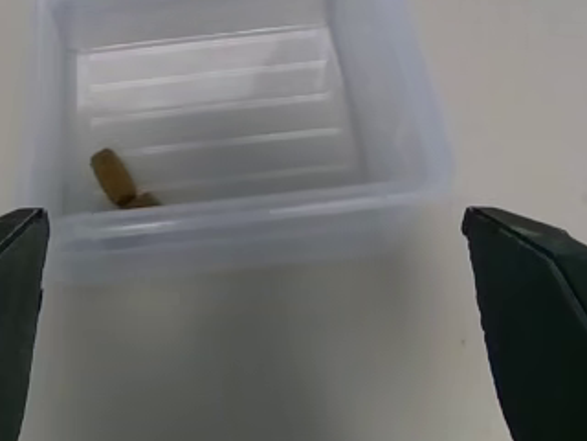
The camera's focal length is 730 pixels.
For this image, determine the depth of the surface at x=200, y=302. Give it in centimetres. 20.2 centimeters
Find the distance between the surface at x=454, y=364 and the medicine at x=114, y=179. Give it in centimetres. 10.6 centimeters
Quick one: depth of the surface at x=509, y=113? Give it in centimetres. 23.8 centimeters
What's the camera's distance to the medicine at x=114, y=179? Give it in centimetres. 20.6 centimeters
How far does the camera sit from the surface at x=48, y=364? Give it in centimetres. 19.0 centimeters
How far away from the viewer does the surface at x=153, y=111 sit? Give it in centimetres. 23.1 centimeters
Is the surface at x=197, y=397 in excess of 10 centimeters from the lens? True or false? True
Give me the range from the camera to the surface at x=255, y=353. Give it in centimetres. 19.6 centimeters
